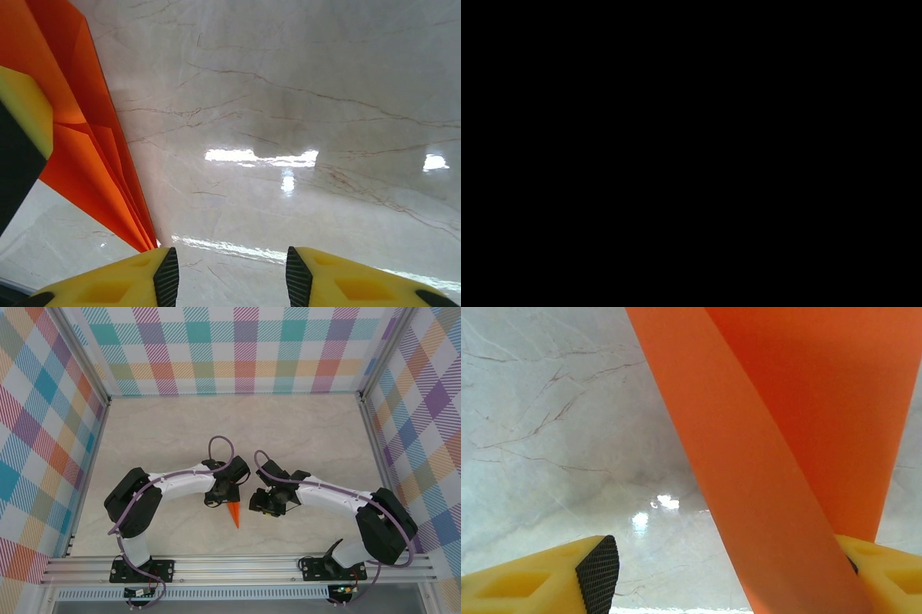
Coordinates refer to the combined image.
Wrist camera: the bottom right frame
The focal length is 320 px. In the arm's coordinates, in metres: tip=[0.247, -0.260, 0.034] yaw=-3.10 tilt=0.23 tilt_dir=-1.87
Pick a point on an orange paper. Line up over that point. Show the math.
Orange paper: at (798, 383)
Going straight down, the gripper lands at: (711, 519)
Offset right in the picture: about 0.028 m
Offset up in the picture: about 0.048 m
Picture right, in the arm's axes = (cos(yaw), sin(yaw)) = (cos(-3.10), sin(-3.10)) = (-0.999, -0.042)
Picture up, in the arm's axes = (-sin(yaw), cos(yaw)) = (0.042, -0.999)
Move = offset right * picture right + offset up * picture up = 0.028 * (-0.999, -0.042) + 0.048 * (0.042, -0.999) = (-0.026, -0.049) m
Target = tip + move = (0.247, -0.260) + (-0.026, -0.049) = (0.221, -0.309) m
Distance to move = sqrt((-0.026)^2 + (-0.049)^2) = 0.055 m
Lined up to begin with (within 0.02 m)? 0.055 >= 0.02, so no
